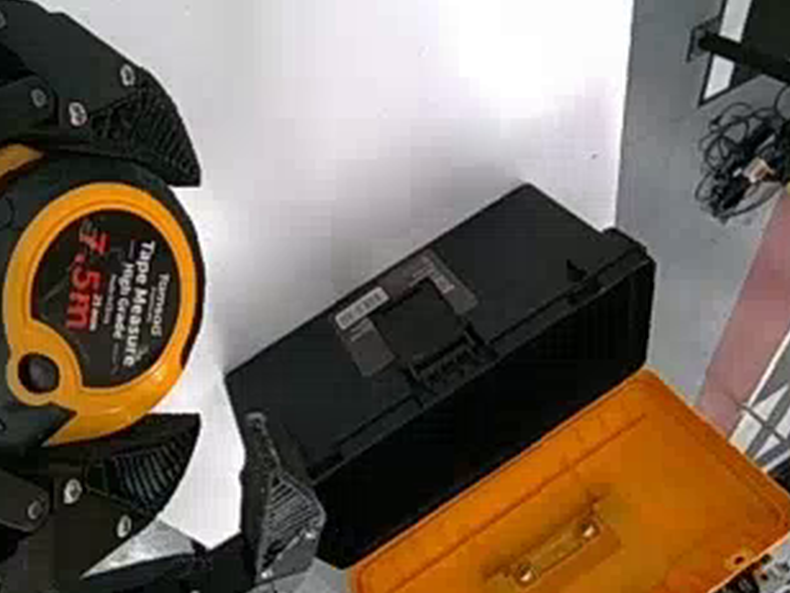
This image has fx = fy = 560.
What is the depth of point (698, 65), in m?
1.67
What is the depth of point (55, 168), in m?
0.12
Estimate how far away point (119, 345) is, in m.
0.14
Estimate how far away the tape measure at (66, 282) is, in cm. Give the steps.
Real span ~ 6.7 cm
Edge pixels: (55, 158), (80, 440)
Apparent span = sqrt((80 - 55)**2 + (440 - 158)**2) = 283 px
Distance from the camera = focal length * real span / apparent span = 560 * 6.7 / 283 = 13.3 cm
